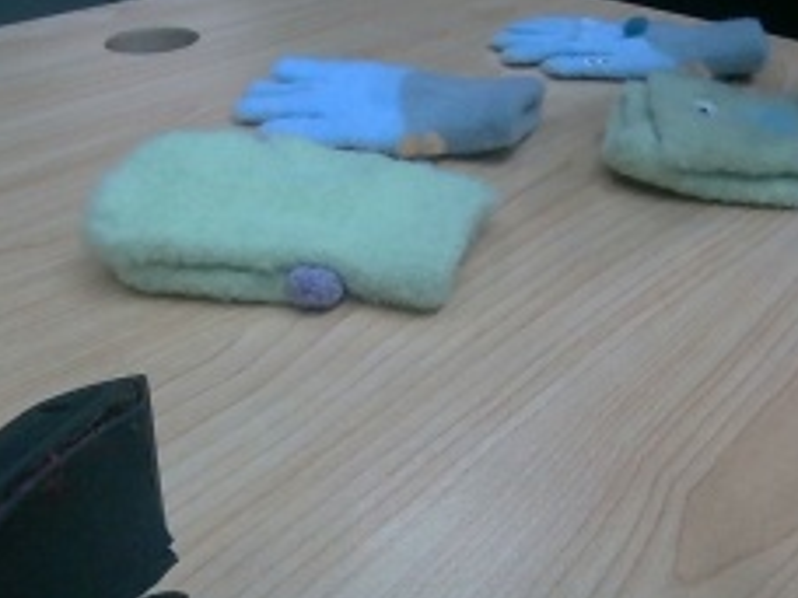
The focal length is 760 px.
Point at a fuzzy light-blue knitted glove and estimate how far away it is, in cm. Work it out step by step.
Position in the image: (582, 47)
Edges: (498, 48), (768, 48)
Size in pixels = 768 - 498 = 270 px
True size ≈ 13.1 cm
Distance = focal length × true size / size in pixels = 760 × 13.1 / 270 = 36.9 cm
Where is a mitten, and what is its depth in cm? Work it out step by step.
Position in the image: (372, 106)
Edges: (244, 94), (537, 124)
Size in pixels = √((537 - 244)² + (124 - 94)²) = 295 px
True size ≈ 13.0 cm
Distance = focal length × true size / size in pixels = 760 × 13.0 / 295 = 33.5 cm
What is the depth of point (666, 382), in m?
0.198
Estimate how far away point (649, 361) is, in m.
0.204
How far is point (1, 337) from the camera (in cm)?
20.8
